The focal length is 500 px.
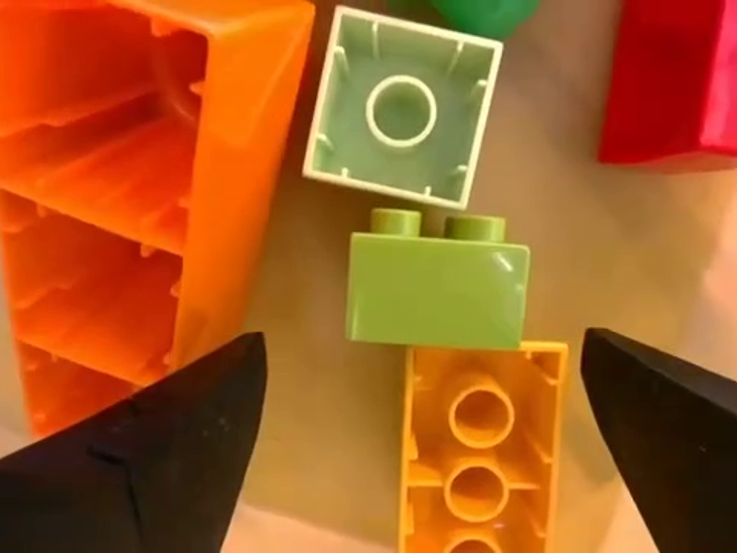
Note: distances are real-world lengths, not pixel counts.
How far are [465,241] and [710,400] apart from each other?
0.147ft

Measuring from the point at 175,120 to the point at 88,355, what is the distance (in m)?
0.050

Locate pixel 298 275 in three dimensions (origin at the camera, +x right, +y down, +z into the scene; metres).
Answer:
(-0.017, 0.000, 0.124)

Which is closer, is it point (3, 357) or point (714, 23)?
point (714, 23)

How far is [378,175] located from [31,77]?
0.192 feet

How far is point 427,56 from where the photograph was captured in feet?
0.313

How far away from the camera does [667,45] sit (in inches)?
3.63

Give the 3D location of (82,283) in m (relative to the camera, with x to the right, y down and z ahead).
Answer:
(-0.055, 0.001, 0.099)

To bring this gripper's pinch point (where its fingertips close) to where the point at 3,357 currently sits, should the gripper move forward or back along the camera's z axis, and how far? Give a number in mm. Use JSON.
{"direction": "forward", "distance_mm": 22}

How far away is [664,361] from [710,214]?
2.18 inches

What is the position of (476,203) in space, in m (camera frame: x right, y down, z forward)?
(0.026, -0.018, 0.120)

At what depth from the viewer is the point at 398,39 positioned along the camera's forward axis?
0.094 metres

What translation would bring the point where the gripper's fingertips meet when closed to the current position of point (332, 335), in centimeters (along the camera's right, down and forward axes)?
(-2.4, -0.3, 1.6)

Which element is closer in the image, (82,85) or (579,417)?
(82,85)

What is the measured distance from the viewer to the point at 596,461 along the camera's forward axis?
0.411 feet

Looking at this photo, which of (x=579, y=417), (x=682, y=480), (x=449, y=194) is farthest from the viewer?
(x=579, y=417)

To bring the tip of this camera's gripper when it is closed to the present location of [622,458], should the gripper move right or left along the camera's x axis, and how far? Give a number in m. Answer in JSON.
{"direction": "right", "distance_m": 0.032}

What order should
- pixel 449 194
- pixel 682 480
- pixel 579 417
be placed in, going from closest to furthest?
pixel 682 480, pixel 449 194, pixel 579 417

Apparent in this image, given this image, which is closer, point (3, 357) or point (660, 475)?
point (660, 475)

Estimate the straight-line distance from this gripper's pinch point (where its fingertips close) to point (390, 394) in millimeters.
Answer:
22

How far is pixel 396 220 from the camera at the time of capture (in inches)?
3.63

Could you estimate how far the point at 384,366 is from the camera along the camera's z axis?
0.124 meters

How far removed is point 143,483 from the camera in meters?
0.062

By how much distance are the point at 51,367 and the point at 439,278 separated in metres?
0.076

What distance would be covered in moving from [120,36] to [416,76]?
0.055 meters

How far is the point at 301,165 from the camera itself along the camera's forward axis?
12.2cm

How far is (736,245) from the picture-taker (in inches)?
4.66
